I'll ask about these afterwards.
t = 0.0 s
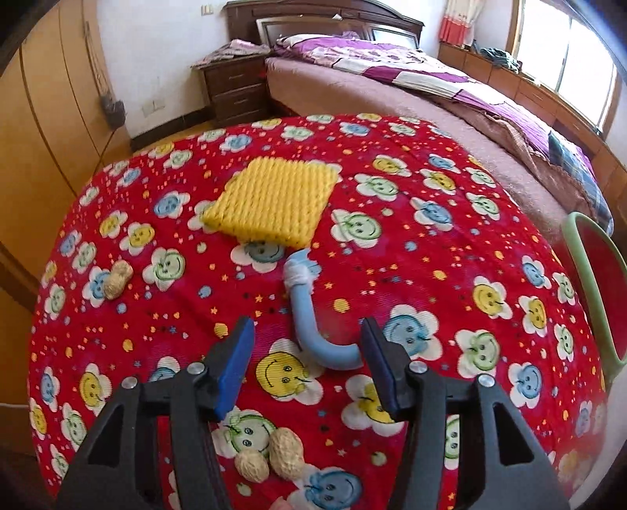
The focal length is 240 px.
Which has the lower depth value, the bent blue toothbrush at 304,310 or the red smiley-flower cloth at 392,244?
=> The bent blue toothbrush, by the look of it.
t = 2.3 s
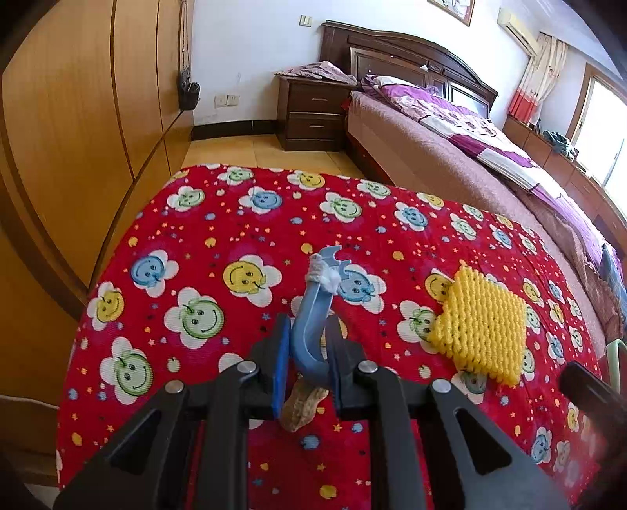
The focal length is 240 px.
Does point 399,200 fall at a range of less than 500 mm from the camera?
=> Yes
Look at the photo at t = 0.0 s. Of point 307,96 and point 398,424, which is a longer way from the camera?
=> Point 307,96 sits farther back.
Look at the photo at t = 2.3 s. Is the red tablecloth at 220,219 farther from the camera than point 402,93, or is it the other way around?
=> Point 402,93.
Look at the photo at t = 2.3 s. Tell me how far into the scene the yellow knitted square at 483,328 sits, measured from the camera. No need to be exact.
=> The depth is 128 mm.
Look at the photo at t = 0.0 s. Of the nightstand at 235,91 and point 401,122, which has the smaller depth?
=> That would be point 401,122.
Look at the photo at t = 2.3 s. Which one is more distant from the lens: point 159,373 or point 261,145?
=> Point 261,145, I'd say.
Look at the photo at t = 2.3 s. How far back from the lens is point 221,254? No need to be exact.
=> Close to 165 mm.
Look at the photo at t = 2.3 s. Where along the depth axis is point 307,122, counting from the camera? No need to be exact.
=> Looks like 1368 mm.
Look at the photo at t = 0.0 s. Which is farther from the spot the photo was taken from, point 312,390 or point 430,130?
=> I think point 430,130.
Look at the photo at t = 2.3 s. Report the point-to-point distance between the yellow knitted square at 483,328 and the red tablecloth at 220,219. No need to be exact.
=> That's roughly 217 mm.
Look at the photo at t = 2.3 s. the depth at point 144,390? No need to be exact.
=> Approximately 94 mm.
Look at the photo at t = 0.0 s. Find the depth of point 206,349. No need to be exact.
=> It's 122 mm away.
